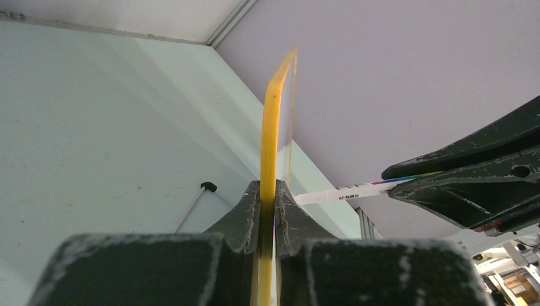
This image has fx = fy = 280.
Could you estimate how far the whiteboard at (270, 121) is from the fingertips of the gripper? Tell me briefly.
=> The distance separating the whiteboard at (270, 121) from the fingertips is 50 mm.
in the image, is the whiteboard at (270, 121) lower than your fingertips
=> No.
